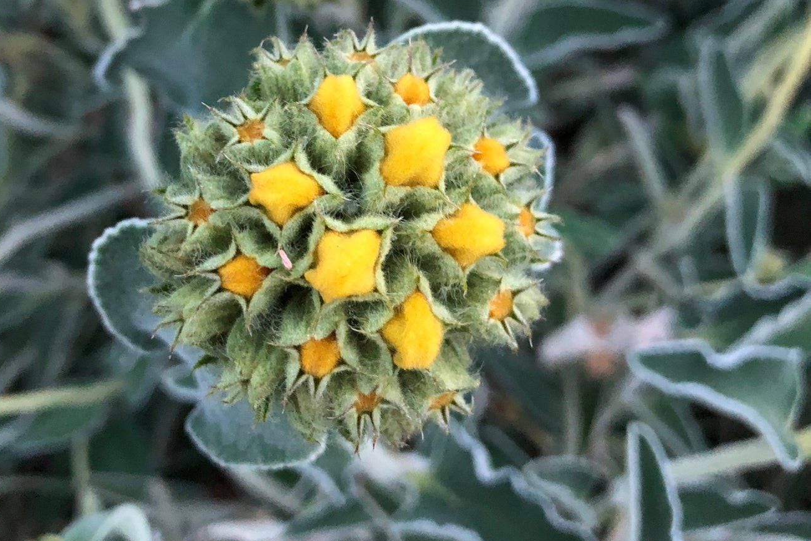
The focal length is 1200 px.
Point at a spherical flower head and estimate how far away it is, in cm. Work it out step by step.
Location: (352, 235)
Endpoints: (230, 396), (471, 72)
Apparent size = √((471 − 230)² + (396 − 72)²) = 404 px
Real size ≈ 4.4 cm
Depth = focal length × real size / apparent size = 1200 × 4.4 / 404 = 13.1 cm
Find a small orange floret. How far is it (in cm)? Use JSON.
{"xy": [469, 235], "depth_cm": 12.7}
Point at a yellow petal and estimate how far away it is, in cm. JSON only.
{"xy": [345, 264], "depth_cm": 12.2}
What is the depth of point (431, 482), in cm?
19.7
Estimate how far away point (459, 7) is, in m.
0.222
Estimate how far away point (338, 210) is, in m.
0.129
